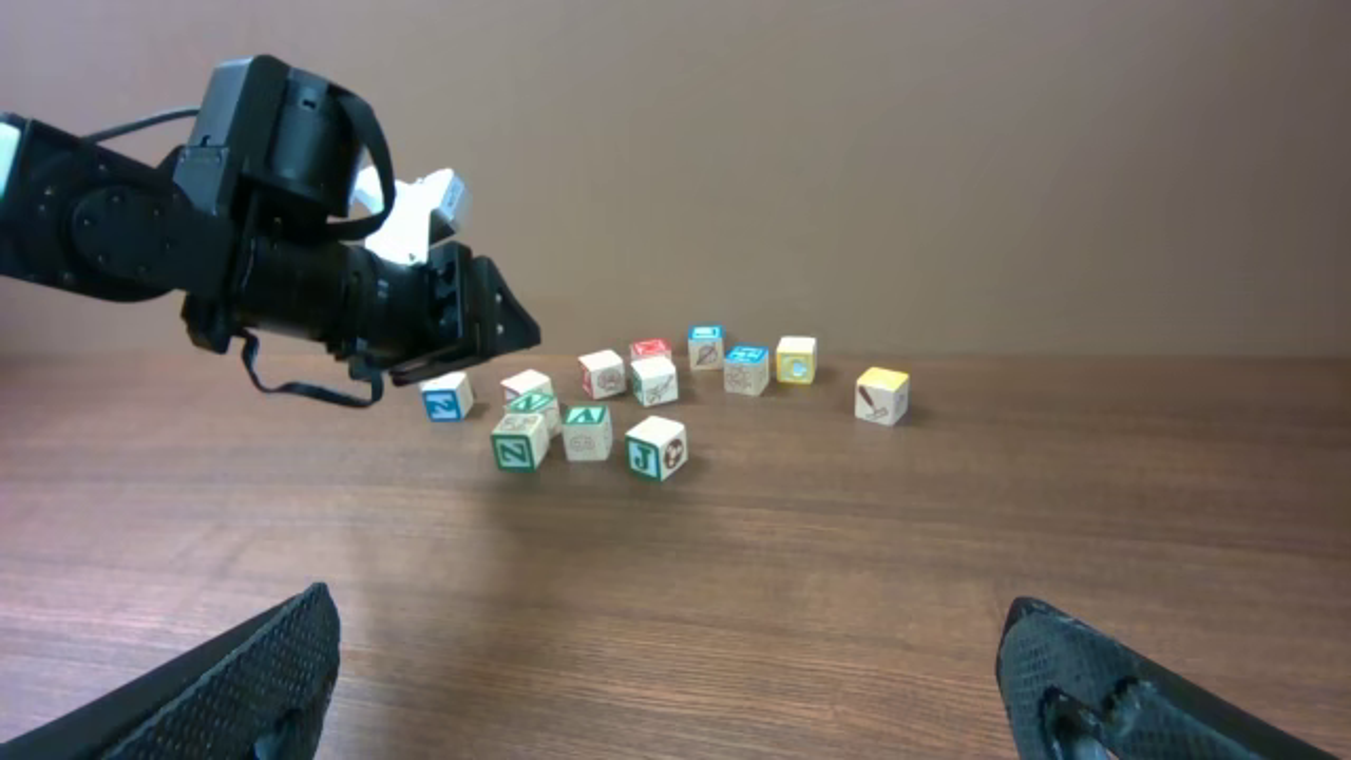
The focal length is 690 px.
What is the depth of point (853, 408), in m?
0.530
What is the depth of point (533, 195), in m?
0.615
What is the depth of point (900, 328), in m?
0.604
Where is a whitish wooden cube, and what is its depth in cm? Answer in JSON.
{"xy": [655, 442], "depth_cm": 45.5}
